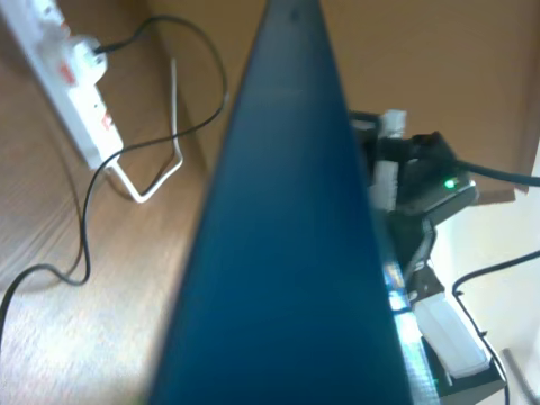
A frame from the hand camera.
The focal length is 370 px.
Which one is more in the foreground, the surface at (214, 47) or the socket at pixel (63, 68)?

The socket at pixel (63, 68) is nearer the lens.

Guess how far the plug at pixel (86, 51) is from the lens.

0.409m, roughly.

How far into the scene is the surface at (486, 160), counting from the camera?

Roughly 0.867m.

